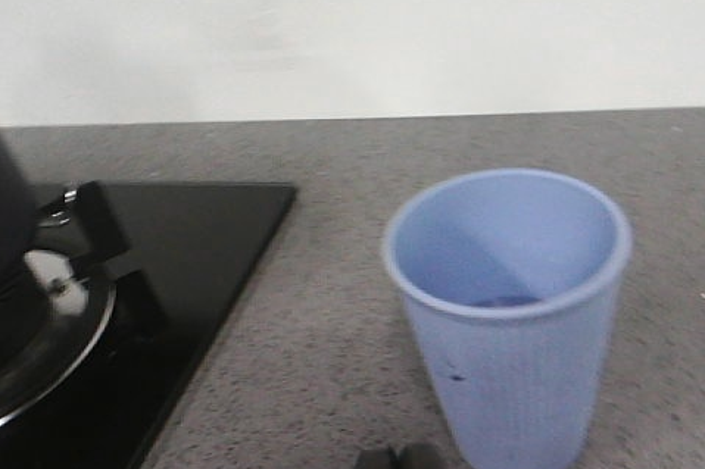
Could you estimate how far the ribbed light blue cup at 507,260 is from the camera, in cm?
29.5
What is the true length of the ribbed light blue cup at 507,260, not its size in pixels, in cm?
11.3
Please check if the ribbed light blue cup at 507,260's width goes beyond 5.5cm.
yep
